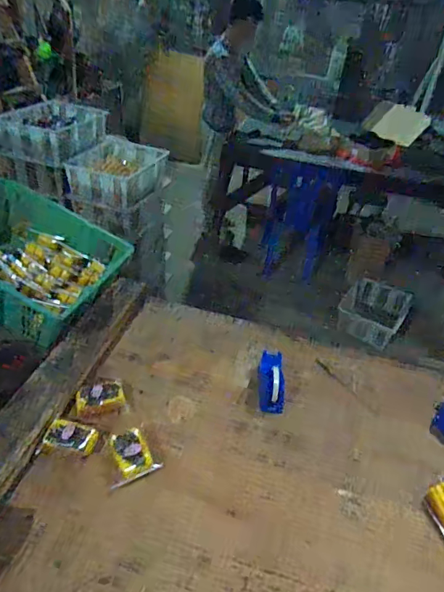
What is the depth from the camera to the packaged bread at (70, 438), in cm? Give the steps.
Opposite edges: (45, 434), (97, 441)
Real span across the view ≈ 12.3 cm
Span in the image = √((97 − 45)² + (441 − 434)²) = 52 px
Focal length ≈ 440 px
Depth = focal length × real span ÷ span in the image = 440 × 12.3 ÷ 52 = 104.1 cm
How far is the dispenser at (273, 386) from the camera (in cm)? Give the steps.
Opposite edges: (270, 352), (272, 414)
Real span across the view ≈ 16.9 cm
Span in the image = √((272 − 270)² + (414 − 352)²) = 62 px
Depth = focal length × real span ÷ span in the image = 440 × 16.9 ÷ 62 = 119.9 cm
